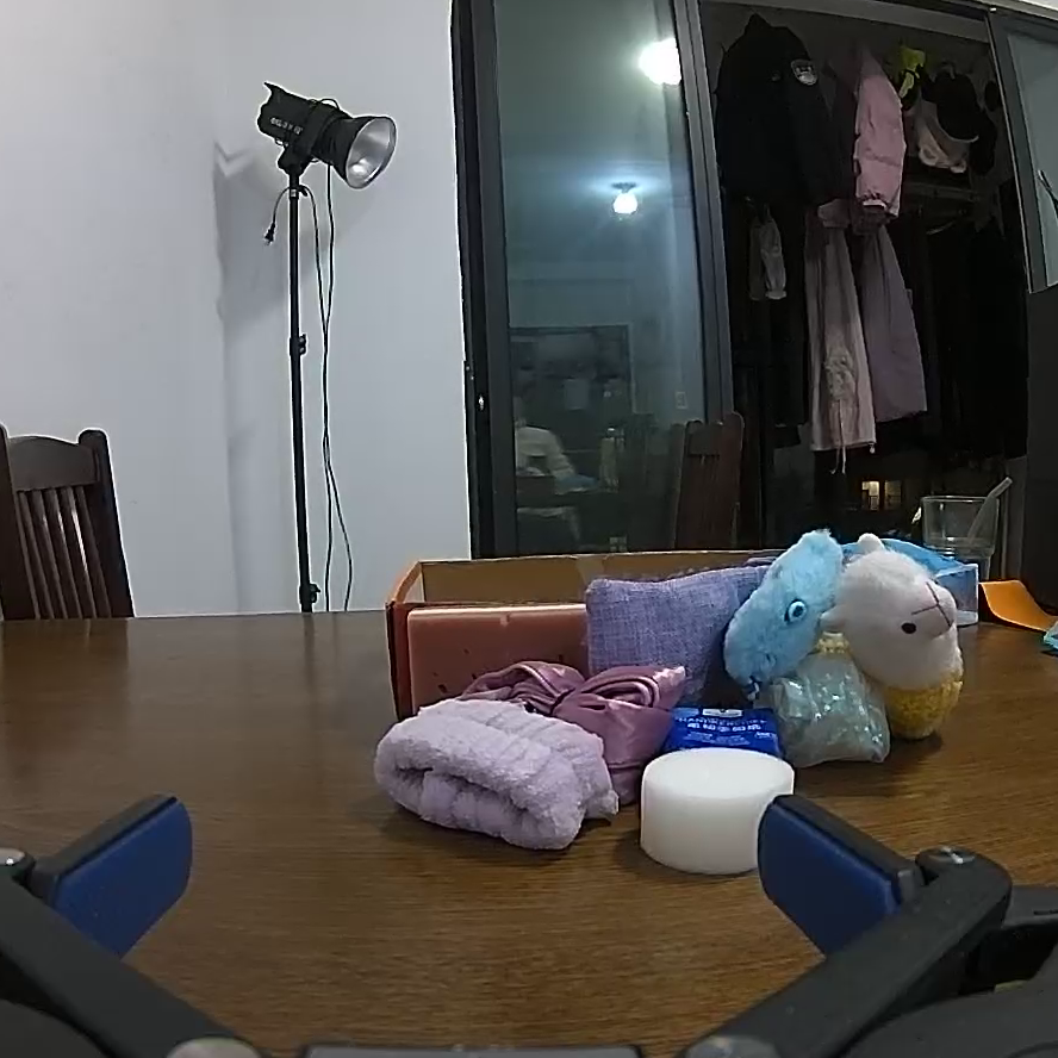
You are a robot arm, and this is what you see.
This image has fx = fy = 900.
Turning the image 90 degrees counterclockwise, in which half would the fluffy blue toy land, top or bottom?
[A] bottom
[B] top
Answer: [B]
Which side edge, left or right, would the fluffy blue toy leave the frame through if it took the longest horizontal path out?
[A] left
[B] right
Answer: [A]
